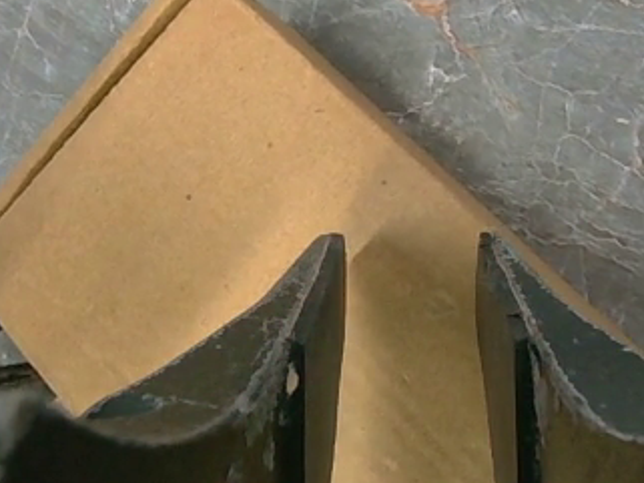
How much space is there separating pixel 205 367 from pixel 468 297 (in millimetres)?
82

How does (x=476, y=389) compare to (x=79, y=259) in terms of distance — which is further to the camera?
(x=79, y=259)

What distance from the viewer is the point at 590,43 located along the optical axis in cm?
19.2

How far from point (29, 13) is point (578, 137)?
179 mm

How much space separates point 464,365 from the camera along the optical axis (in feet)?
0.52

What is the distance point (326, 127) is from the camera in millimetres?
173

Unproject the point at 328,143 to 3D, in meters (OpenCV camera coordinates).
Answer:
(0.002, -0.022, 0.172)

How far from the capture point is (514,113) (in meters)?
0.20

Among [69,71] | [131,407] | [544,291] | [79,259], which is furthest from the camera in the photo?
[69,71]

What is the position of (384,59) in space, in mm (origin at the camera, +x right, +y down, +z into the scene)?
(17, -50, 213)

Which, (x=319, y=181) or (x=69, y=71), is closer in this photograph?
(x=319, y=181)

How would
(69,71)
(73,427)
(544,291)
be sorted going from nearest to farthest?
1. (73,427)
2. (544,291)
3. (69,71)

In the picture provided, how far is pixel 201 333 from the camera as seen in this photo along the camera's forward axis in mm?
176

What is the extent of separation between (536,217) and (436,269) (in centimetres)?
4.8

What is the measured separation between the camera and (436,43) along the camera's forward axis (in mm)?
208

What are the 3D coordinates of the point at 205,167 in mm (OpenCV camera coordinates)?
(-26, -17, 179)

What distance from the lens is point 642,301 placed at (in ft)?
0.62

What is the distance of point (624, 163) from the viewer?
0.19m

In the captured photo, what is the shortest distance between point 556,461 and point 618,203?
0.13 meters

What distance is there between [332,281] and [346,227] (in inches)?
1.26

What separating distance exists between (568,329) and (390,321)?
71 millimetres

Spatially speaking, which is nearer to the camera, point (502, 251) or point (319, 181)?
point (502, 251)

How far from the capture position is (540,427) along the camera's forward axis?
89 mm
